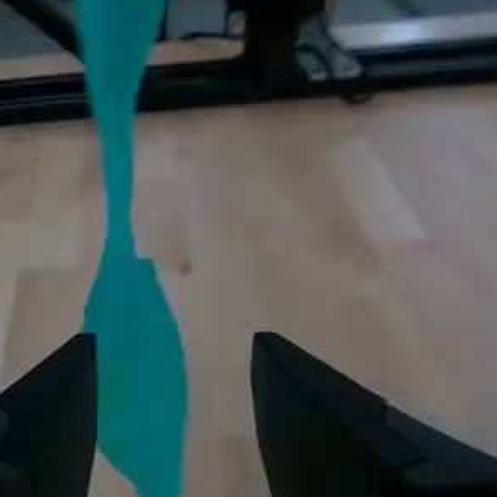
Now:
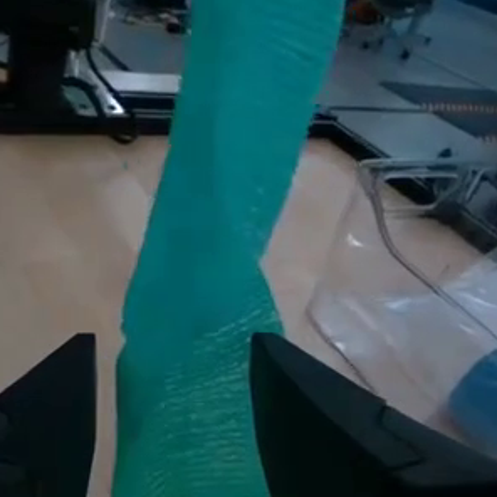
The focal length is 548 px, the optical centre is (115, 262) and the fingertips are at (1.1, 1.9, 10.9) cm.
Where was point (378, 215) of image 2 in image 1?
out of view
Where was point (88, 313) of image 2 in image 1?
[303, 266]
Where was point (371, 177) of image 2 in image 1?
out of view
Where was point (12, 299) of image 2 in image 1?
[234, 251]
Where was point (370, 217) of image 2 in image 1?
out of view
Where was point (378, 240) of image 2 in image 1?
out of view
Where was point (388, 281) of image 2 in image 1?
out of view
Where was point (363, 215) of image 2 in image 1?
out of view
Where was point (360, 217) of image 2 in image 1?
out of view
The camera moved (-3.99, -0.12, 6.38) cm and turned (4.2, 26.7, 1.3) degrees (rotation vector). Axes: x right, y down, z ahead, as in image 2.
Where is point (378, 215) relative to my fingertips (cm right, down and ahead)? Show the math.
In image 1: out of view, so can't triangulate
Estimated depth ≈ 30.9 cm
Right of the camera ≈ 15.0 cm
Down from the camera ≈ -2.7 cm
From the fingertips = (right, down, depth) - fingertips = (15.0, -2.7, 30.9) - (1.1, 1.9, 10.9) = (13.9, -4.6, 20.0) cm
Between the fingers? no
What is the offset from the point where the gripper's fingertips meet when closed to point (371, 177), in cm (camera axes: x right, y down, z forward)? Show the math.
In image 1: out of view, so can't triangulate
Estimated depth ≈ 32.1 cm
Right of the camera ≈ 15.1 cm
Down from the camera ≈ -5.1 cm
From the fingertips = (right, down, depth) - fingertips = (15.1, -5.1, 32.1) - (1.1, 1.9, 10.9) = (14.0, -7.0, 21.2) cm
Between the fingers? no
